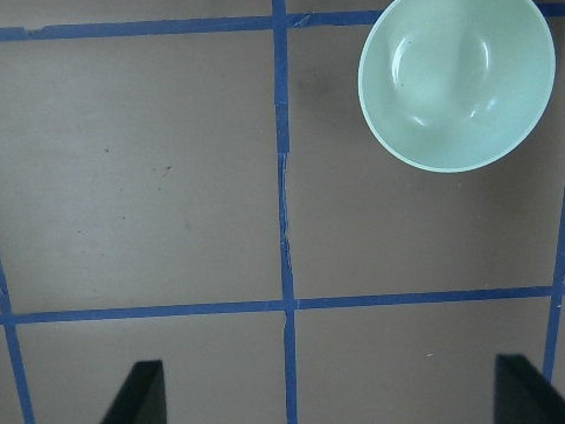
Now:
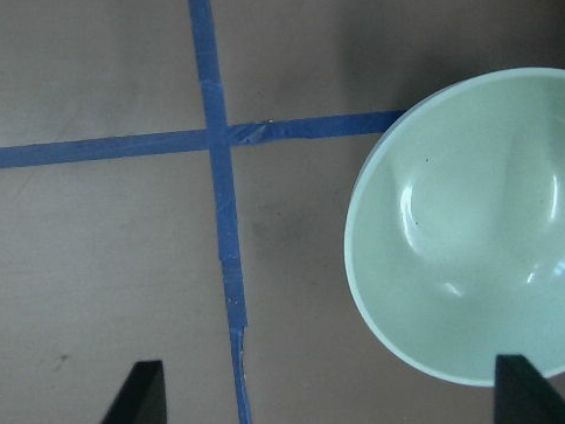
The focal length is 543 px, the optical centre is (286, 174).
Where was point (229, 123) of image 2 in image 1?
[287, 12]
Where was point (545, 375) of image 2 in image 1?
[475, 168]
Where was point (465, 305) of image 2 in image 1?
[430, 136]
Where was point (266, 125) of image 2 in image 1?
[310, 15]
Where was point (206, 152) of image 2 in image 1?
[271, 31]
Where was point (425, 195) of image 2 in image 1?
[408, 65]
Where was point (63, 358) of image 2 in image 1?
[168, 168]
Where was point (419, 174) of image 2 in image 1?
[403, 47]
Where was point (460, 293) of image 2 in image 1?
[427, 130]
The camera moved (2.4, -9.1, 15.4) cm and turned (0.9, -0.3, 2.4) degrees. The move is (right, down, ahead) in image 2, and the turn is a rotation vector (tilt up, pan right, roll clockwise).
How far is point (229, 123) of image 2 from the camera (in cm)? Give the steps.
Same point in image 1: (287, 12)
Lens distortion: small
Corrected for the turn = (287, 12) rotated by (-0.9, 0.3, -2.4) degrees = (283, 21)
Disparity in y = 21 − 123 = -102 px
Pixels from centre = 21 − 174 = -153 px
Depth = (focal length × move down − pixels from centre × move ahead) / disparity = (543 × (-9.1) − (-153) × 15.4) / (-102) = (-4941.3 − (-2356.2)) / (-102) = -2585.1 / (-102) = 25.3 cm
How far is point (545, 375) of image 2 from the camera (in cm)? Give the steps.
Same point in image 1: (475, 168)
Lens distortion: small
Corrected for the turn = (475, 168) rotated by (-0.9, 0.3, -2.4) degrees = (478, 169)
Disparity in y = 169 − 375 = -206 px
Pixels from centre = 169 − 174 = -5 px
Depth = (focal length × move down − pixels from centre × move ahead) / disparity = (543 × (-9.1) − (-5) × 15.4) / (-206) = (-4941.3 − (-77)) / (-206) = -4864.3 / (-206) = 23.6 cm
